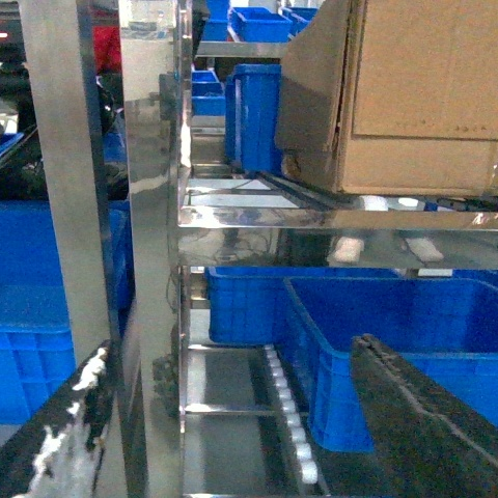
gripper to the box located at [402, 104]: go left or go right? Pretty sure it's right.
How far ahead, along the approach direction, is the box located at [402, 104] from the gripper fingers? About 31.0 centimeters along the axis.
Vertical misalignment, gripper frame, to the box located at [402, 104]: how much and which way? Should be 0.1 centimeters up.
